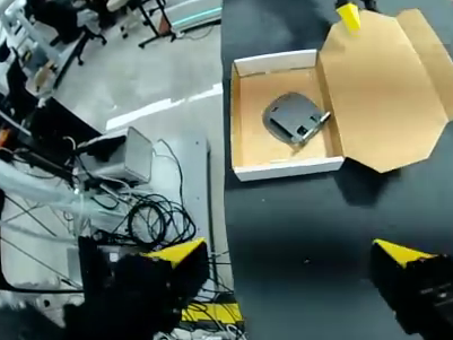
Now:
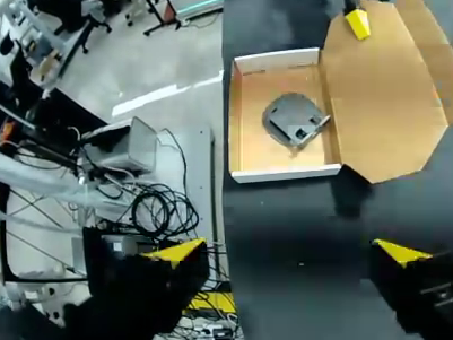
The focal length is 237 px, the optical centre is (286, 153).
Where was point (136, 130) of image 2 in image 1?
[132, 140]
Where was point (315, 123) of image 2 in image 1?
[316, 120]
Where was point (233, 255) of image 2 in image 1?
[234, 255]
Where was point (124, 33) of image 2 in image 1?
[119, 45]
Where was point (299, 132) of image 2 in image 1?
[301, 129]
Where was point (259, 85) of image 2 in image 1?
[258, 86]
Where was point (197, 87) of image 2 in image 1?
[191, 100]
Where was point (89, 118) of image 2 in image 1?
[85, 128]
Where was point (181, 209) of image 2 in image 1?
[177, 219]
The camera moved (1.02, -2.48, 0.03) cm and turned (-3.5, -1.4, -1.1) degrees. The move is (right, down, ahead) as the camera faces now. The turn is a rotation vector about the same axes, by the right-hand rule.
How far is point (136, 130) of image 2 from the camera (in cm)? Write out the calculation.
Match in image 1: (132, 140)
Lens distortion: too large to triangulate
Depth by eye ≈ 95.3 cm
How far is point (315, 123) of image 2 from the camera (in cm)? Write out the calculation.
Match in image 1: (316, 120)
Lens distortion: small
With the camera's turn undone = (316, 120) rotated by (3.5, 1.4, 1.1) degrees = (323, 106)
Parallax in y = 106 - 123 = -17 px
Pixels from centre = 106 - 153 = -47 px
Depth = (focal length * move down - pixels from centre * move ahead) / parallax = (237 * (-2.48) - (-47) * 0.03) / (-17) = (-587.76 - (-1.41)) / (-17) = -586.35 / (-17) = 34.5 cm
